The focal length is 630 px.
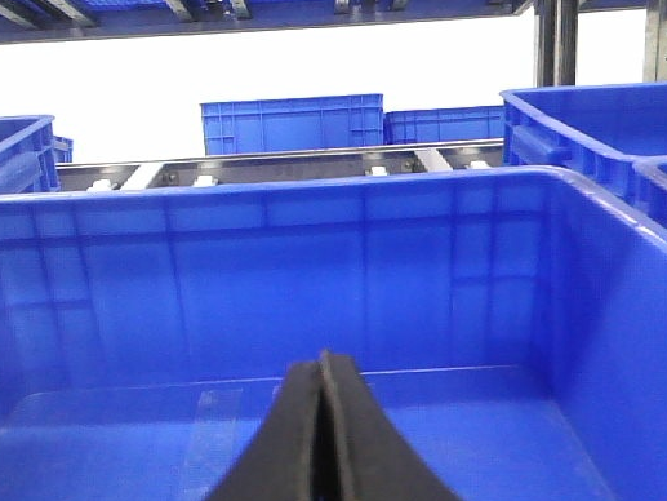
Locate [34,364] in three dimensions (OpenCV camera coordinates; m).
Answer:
(-0.223, 0.085, 0.471)

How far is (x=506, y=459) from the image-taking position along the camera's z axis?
0.406 meters

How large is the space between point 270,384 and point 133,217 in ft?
0.527

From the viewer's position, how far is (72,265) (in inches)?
17.47

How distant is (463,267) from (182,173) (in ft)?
2.330

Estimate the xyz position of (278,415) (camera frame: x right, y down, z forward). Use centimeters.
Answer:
(-0.8, 2.4, 9.2)

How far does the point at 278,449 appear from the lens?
0.084 metres

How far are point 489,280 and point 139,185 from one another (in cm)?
62.1

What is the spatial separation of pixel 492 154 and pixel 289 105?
50.5 centimetres

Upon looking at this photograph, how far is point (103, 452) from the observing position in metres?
0.424

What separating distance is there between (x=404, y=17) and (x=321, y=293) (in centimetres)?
156.4

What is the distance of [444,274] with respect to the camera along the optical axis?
0.460m

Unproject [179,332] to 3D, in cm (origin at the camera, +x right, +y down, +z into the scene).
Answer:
(-11.4, 6.1, 46.8)

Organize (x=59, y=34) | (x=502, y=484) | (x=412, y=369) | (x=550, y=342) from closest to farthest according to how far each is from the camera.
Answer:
(x=502, y=484)
(x=550, y=342)
(x=412, y=369)
(x=59, y=34)

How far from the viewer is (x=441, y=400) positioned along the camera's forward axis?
1.501ft

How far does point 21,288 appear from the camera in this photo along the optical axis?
17.67 inches

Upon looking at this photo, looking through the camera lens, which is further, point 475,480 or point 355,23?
point 355,23

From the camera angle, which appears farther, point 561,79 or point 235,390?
point 561,79

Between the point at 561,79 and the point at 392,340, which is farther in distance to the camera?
the point at 561,79

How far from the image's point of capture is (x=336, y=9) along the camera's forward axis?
71.67 inches

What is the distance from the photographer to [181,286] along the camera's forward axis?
17.84 inches

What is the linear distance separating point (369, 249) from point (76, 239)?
0.671 ft

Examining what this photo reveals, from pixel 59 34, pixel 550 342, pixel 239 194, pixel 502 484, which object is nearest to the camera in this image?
pixel 502 484
